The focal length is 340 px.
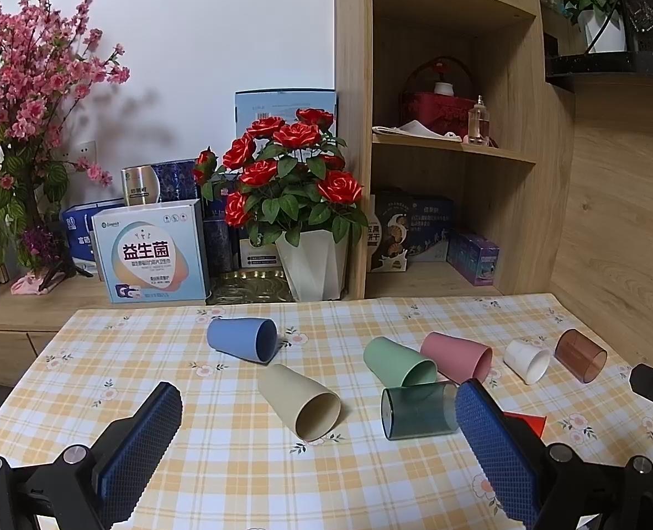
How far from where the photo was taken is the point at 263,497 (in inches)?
11.99

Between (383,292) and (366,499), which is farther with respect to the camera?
(383,292)

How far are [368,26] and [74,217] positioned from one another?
0.970 m

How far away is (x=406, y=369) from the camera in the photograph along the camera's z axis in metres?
0.431

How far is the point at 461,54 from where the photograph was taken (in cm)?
85.2

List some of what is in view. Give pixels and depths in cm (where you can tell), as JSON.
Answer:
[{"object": "red cup", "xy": [529, 422]}, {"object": "beige cup", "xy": [299, 399], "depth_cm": 37.2}, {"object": "white box", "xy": [152, 260], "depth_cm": 73.7}]

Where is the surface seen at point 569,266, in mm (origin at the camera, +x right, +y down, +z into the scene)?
(623, -6, 710)

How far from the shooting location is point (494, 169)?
0.841 meters

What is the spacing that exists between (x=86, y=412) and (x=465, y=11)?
114.7 centimetres

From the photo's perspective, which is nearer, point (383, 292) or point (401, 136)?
point (401, 136)

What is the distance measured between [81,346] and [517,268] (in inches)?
39.98

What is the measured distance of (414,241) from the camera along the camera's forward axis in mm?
1006

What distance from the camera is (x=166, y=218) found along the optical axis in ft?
2.325

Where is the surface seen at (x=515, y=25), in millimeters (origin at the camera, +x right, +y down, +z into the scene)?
(485, -621, 606)

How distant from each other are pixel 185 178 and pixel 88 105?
0.516 meters

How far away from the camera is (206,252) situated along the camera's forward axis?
873 millimetres

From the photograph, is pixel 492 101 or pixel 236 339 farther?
pixel 492 101

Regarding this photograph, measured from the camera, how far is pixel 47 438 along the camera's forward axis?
0.318 m
